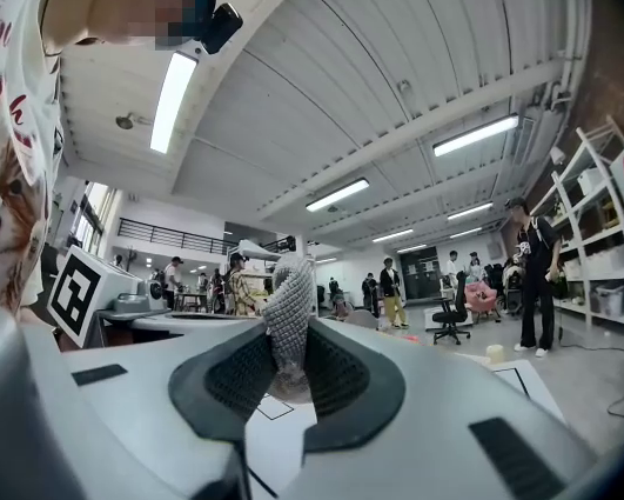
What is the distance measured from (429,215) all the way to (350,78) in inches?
189.74

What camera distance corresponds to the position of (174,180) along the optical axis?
6.997 ft

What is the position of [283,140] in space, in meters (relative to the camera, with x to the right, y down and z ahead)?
(-0.347, -1.422, 2.018)

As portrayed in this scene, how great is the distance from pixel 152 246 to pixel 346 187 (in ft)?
19.351

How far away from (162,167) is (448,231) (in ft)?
24.454

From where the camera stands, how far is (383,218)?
4.783m

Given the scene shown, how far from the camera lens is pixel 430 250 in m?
5.534

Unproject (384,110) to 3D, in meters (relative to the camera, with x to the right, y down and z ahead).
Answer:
(0.895, -1.592, 1.634)

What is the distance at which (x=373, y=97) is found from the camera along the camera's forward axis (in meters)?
1.472

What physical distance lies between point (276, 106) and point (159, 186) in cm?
256.1

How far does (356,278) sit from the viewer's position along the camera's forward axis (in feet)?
18.347

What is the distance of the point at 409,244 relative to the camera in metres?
5.541

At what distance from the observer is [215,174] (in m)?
2.496

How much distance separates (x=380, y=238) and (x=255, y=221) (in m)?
3.596

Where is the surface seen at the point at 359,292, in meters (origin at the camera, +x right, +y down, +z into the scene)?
(1.475, 1.332, 5.495)

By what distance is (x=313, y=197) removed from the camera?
3434 mm

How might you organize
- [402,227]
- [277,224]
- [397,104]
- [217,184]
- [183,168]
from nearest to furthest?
[397,104] < [183,168] < [217,184] < [277,224] < [402,227]

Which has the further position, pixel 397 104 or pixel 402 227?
pixel 402 227

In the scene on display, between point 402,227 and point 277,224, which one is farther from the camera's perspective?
point 402,227

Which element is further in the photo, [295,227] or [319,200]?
[295,227]

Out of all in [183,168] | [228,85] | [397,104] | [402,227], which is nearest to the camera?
[228,85]

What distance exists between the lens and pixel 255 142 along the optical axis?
1.986 meters

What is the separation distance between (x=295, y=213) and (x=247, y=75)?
3137 millimetres
